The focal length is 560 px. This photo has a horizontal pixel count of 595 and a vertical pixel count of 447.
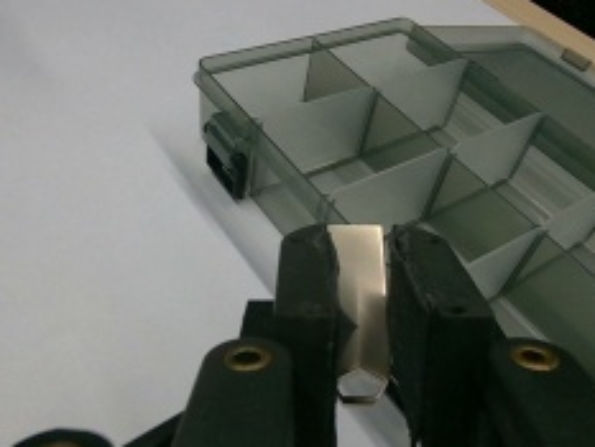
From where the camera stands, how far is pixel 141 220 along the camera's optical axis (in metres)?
0.23

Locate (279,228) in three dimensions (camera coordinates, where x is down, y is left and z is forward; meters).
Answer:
(0.002, 0.007, 0.236)

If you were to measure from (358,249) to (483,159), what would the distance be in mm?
172

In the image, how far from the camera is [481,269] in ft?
0.61

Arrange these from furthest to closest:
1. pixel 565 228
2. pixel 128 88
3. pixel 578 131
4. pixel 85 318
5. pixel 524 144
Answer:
pixel 578 131
pixel 128 88
pixel 524 144
pixel 565 228
pixel 85 318

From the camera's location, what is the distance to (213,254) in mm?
225

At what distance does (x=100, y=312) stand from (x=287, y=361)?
0.489 feet

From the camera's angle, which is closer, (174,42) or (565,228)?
(565,228)

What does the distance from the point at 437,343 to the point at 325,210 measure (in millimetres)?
125

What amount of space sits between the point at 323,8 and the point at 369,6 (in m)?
0.04

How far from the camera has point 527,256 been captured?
20.7 cm

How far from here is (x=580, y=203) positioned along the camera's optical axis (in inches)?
8.35

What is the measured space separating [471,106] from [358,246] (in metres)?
0.22

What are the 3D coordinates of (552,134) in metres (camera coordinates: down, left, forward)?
(-0.041, -0.117, 0.252)

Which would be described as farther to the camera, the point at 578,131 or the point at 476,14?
the point at 476,14

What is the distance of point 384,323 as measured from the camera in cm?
9.1

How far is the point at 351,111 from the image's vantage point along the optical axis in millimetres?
249

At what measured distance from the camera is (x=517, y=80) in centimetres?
34.5

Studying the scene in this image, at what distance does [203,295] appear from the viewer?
210 mm

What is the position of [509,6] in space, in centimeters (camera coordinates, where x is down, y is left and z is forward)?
(-18.9, -18.5, 48.2)

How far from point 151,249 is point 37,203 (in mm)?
53

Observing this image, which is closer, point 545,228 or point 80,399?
point 80,399

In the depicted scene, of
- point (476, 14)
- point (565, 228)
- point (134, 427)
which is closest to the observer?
point (134, 427)
